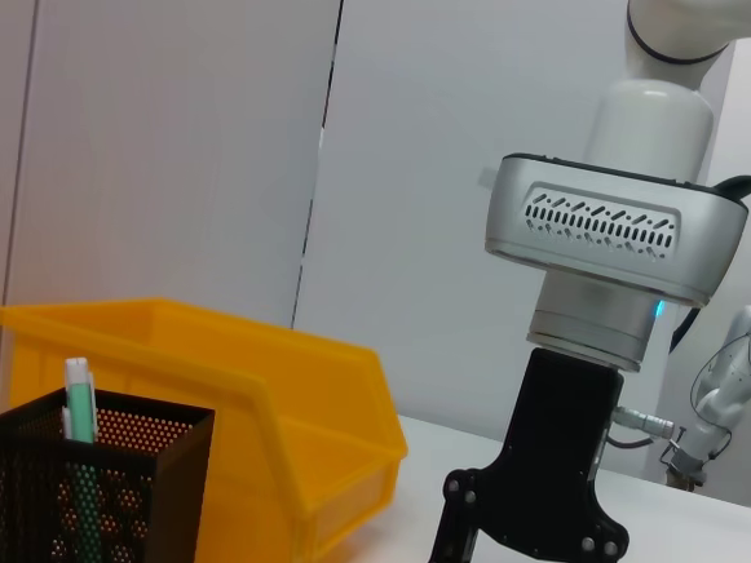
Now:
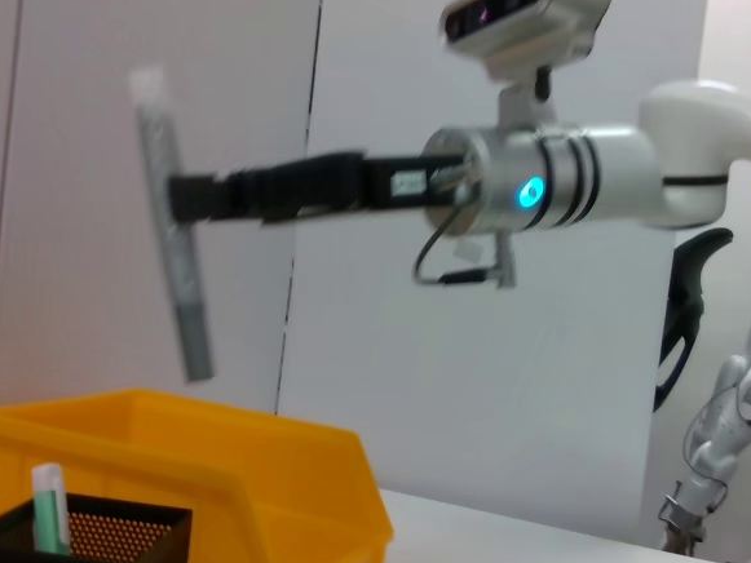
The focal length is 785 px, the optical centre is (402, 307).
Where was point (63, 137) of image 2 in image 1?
[90, 34]
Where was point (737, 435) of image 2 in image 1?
[746, 384]
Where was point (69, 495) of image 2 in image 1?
[96, 390]
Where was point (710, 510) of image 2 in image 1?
[712, 456]
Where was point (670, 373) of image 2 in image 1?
[685, 318]
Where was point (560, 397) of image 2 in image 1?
hidden
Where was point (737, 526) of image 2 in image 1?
[737, 473]
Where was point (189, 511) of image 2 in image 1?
[212, 412]
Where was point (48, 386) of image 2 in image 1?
[70, 289]
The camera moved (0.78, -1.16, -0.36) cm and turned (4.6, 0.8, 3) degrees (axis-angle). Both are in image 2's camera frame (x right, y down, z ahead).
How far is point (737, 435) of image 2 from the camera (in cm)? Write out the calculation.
Match in image 1: (746, 384)
Lens distortion: small
With the camera's turn undone = (746, 384) rotated by (-4.6, -0.8, -3) degrees = (742, 430)
Shift in x = 742 - 737 = 5 px, too small to triangulate
Depth by eye ≈ 176.2 cm
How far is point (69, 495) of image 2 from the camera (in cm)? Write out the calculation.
Match in image 1: (96, 390)
Lens distortion: small
With the camera's turn undone = (96, 390) rotated by (-4.6, -0.8, -3) degrees = (86, 472)
Shift in y = 472 - 495 = -23 px
Pixels from centre = 472 - 307 = 165 px
Depth = (focal length * move down - pixels from centre * move ahead) / shift = (785 * (-1.16) - 165 * (-0.36)) / (-23) = (-910.6 - (-59.4)) / (-23) = -851.2 / (-23) = 37.0 cm
